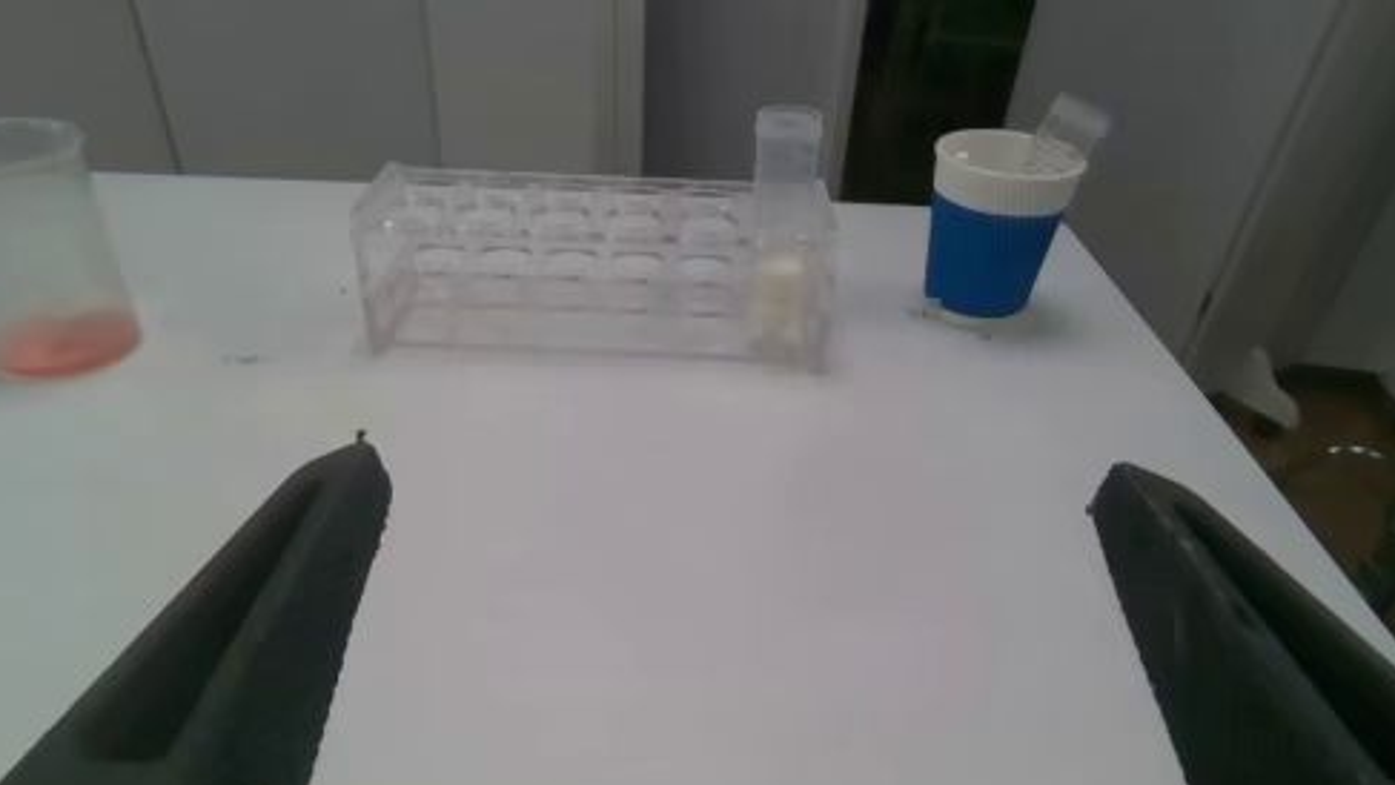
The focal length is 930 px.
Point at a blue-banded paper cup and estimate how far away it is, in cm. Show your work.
Pixel: (998, 190)
Edge pixels: (994, 317), (1013, 132)
Span in pixels = sqrt((1013 - 994)**2 + (317 - 132)**2) = 186 px
Real span ~ 10.3 cm
Depth = focal length * real span / span in pixels = 930 * 10.3 / 186 = 51.5 cm
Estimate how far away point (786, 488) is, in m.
0.408
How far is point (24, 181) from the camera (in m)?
0.407
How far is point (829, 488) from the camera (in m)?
0.409
